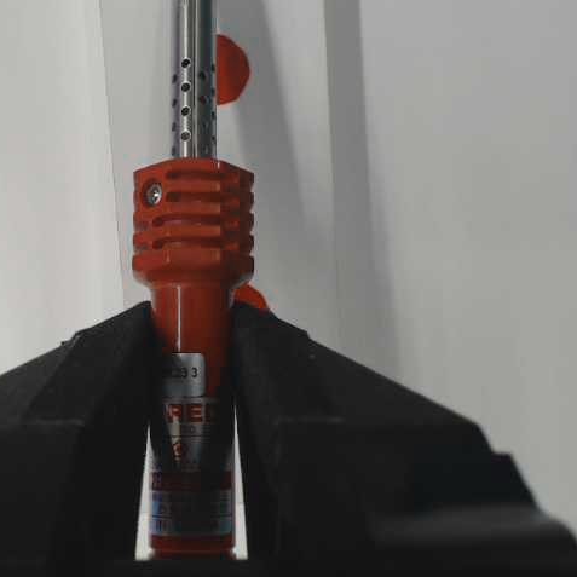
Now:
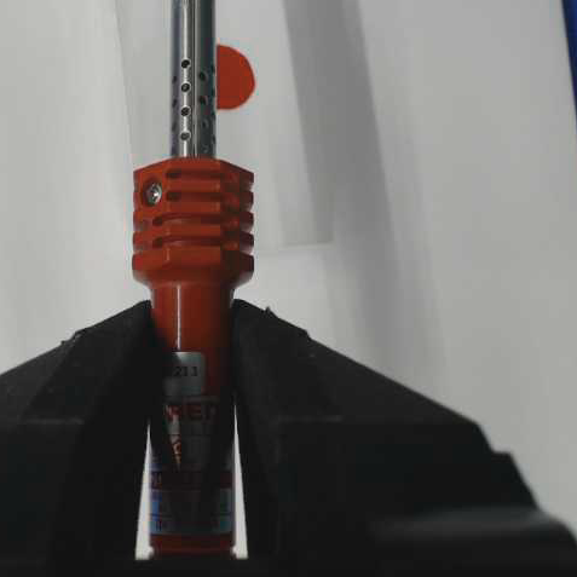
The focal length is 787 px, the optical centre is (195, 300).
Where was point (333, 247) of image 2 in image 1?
hidden
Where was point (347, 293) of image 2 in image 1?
hidden
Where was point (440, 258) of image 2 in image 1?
hidden
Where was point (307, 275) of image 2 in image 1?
hidden
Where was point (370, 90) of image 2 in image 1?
[393, 296]
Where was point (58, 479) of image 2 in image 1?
on the gripper
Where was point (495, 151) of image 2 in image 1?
[524, 365]
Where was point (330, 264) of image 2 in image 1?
hidden
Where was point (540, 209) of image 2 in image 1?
[568, 429]
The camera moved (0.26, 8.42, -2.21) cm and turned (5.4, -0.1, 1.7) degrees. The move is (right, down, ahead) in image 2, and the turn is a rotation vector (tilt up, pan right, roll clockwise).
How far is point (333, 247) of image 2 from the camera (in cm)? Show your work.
Match in image 1: hidden, so can't triangulate
Depth ≈ 24.2 cm
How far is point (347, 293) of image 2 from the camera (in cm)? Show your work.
Match in image 1: hidden, so can't triangulate
Depth ≈ 24.1 cm
